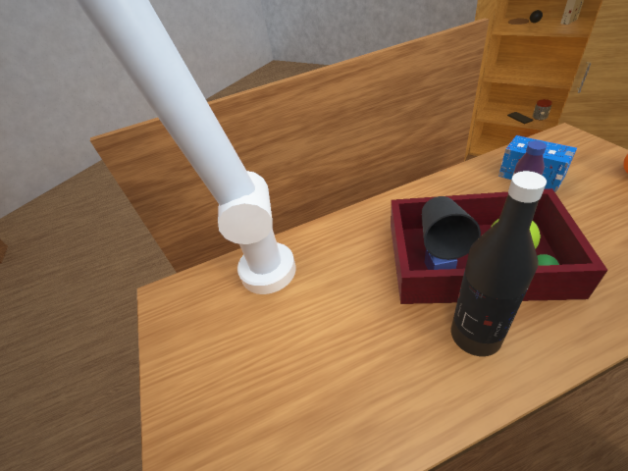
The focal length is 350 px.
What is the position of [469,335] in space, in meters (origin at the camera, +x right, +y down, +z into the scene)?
(0.226, 0.145, 0.507)

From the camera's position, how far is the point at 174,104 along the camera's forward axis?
0.431m

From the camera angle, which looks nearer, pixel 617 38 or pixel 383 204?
pixel 383 204

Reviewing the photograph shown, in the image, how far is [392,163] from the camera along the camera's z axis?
49.74 inches

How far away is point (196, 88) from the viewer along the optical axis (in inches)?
17.68

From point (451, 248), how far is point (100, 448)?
1590mm

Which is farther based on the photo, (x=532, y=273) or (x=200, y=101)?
(x=200, y=101)

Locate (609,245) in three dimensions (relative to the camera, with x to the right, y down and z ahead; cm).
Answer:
(54.3, 1.9, 64.0)

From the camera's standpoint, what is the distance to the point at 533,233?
595mm

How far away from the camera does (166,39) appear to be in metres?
0.402

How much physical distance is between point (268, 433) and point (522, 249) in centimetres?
41.4

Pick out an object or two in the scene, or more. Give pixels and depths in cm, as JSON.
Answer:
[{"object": "bottle", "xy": [498, 271], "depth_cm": 40.4}, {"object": "cup", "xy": [447, 231], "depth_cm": 66.1}]

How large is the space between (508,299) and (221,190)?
0.418m

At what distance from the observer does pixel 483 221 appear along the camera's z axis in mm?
712

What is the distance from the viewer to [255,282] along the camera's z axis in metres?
0.656

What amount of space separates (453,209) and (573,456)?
1.163 m

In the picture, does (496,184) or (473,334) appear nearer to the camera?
(473,334)

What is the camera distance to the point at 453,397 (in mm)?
496
